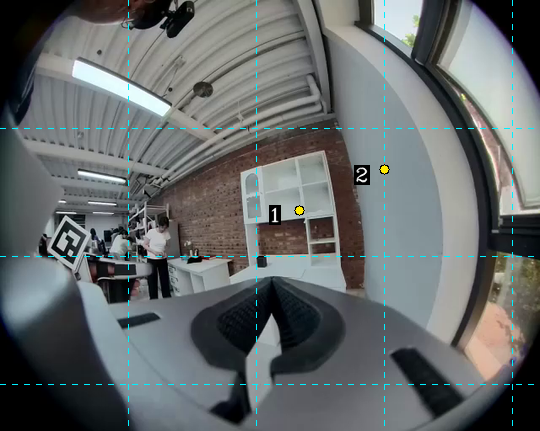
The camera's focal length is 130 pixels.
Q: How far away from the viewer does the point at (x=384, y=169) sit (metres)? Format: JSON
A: {"result_m": 0.62}
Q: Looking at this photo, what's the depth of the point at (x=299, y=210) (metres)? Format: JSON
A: {"result_m": 1.51}
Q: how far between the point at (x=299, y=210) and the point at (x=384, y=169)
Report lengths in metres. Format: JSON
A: {"result_m": 0.99}
